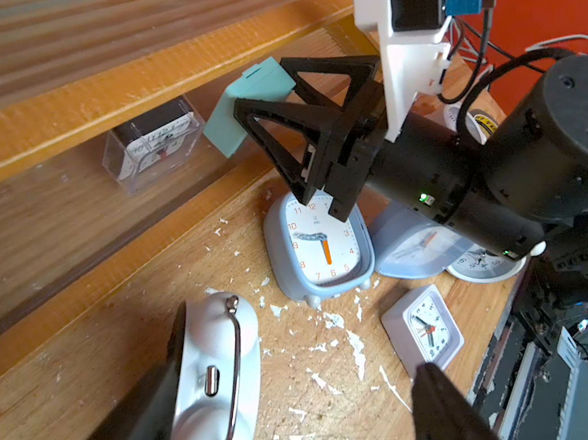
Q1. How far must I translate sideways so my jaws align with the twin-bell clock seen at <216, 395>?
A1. left: 3.6 centimeters

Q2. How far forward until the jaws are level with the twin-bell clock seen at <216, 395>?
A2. 5.8 centimeters

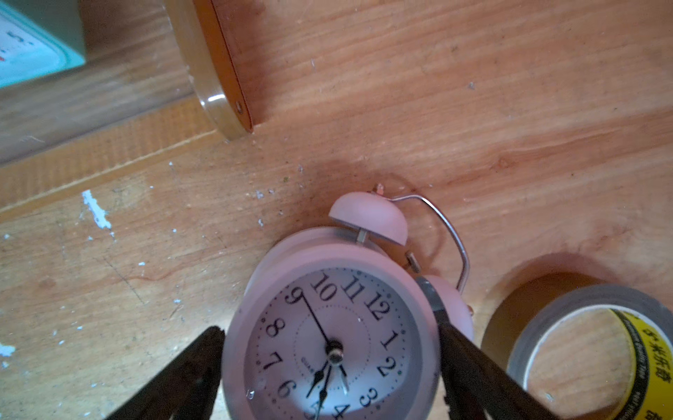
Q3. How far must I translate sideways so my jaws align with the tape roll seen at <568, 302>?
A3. right: 11.9 centimeters

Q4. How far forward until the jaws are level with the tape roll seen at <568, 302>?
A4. 2.3 centimeters

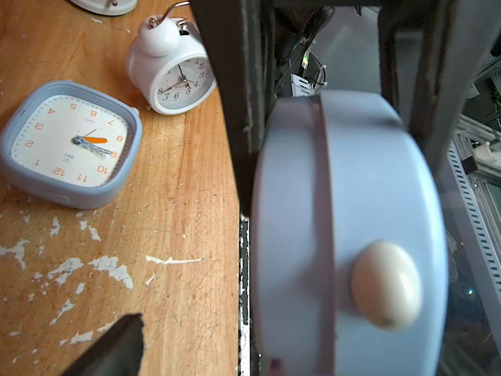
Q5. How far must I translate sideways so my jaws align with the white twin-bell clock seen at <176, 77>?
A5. left: 9.3 centimeters

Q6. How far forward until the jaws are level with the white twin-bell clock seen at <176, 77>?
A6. 24.8 centimeters

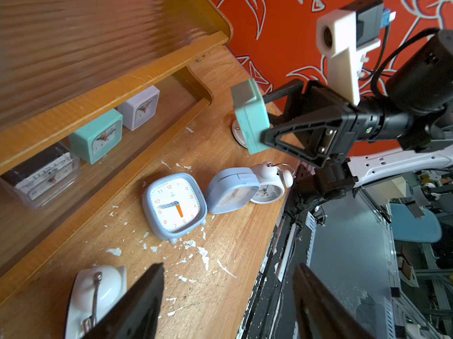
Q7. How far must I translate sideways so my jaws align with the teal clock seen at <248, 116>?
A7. right: 2.4 centimeters

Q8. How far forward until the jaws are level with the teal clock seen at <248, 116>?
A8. 14.1 centimeters

